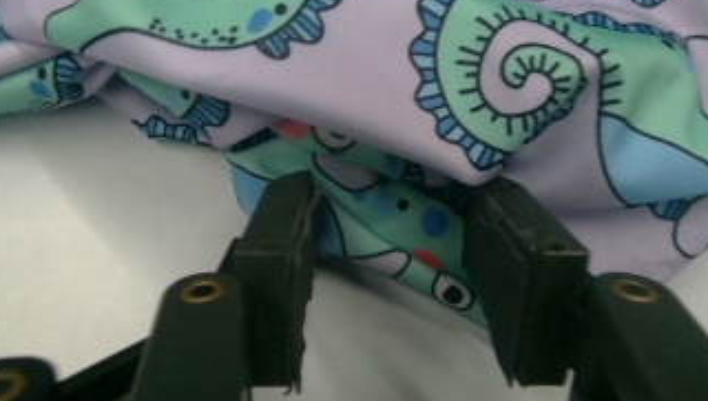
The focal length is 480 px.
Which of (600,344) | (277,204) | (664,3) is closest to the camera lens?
(600,344)

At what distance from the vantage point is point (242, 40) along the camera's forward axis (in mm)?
81

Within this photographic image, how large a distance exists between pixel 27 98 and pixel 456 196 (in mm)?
94

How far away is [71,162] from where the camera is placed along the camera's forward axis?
0.13 metres

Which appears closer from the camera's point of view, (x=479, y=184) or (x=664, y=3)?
(x=479, y=184)

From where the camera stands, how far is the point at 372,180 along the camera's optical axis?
0.314ft

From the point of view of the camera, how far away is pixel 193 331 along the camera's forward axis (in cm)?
6.0

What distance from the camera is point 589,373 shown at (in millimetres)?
69

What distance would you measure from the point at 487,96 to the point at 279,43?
0.128 feet

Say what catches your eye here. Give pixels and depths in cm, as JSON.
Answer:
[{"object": "cloth", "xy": [503, 69], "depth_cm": 9.5}]

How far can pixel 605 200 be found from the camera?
8.9 cm

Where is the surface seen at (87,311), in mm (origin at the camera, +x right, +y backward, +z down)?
(-63, -114, 26)

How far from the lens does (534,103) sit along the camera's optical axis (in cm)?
9.4

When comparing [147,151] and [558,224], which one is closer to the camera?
[558,224]

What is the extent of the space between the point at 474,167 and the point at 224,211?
6.7 centimetres

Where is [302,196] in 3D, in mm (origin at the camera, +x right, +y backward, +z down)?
(-9, -88, -1)

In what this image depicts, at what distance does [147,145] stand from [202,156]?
0.052 feet

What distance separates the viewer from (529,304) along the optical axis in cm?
7.3
